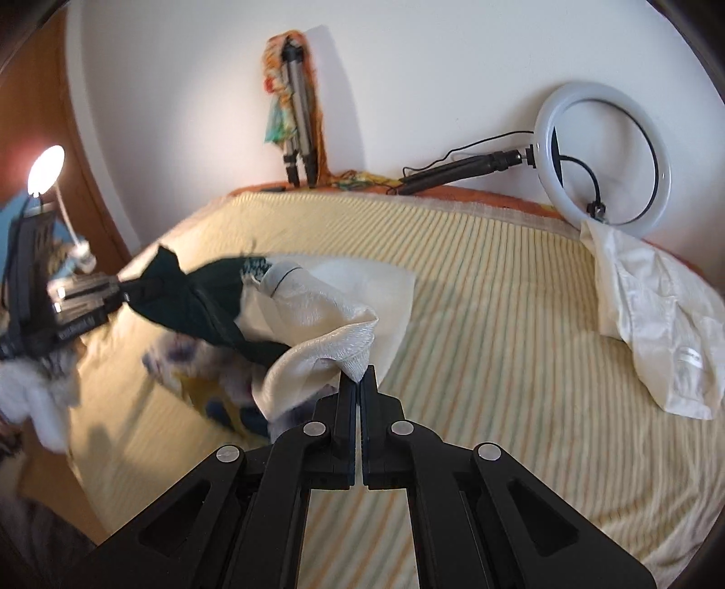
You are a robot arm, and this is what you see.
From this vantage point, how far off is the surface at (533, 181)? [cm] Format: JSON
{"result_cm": 35.7}
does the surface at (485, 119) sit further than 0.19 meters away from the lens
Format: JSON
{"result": true}
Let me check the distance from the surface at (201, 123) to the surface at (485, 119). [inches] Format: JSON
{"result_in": 27.0}
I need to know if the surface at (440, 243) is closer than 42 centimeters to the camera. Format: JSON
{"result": true}
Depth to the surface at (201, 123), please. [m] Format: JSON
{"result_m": 0.542}
